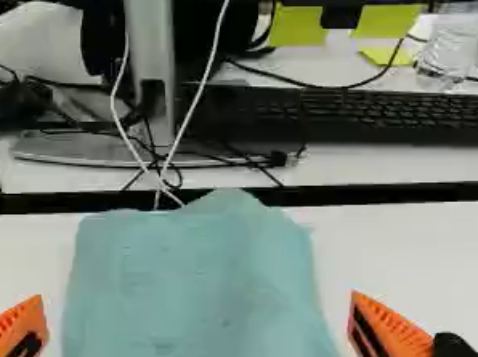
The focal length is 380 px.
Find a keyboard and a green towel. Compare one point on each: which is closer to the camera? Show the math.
Keyboard: at (236, 112), depth ≈ 44.9 cm
Green towel: at (193, 309), depth ≈ 26.1 cm
Compare the depths: 26.1 < 44.9
Closer: green towel
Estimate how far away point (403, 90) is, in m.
0.57
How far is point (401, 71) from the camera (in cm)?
62.1
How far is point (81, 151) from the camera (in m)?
0.43
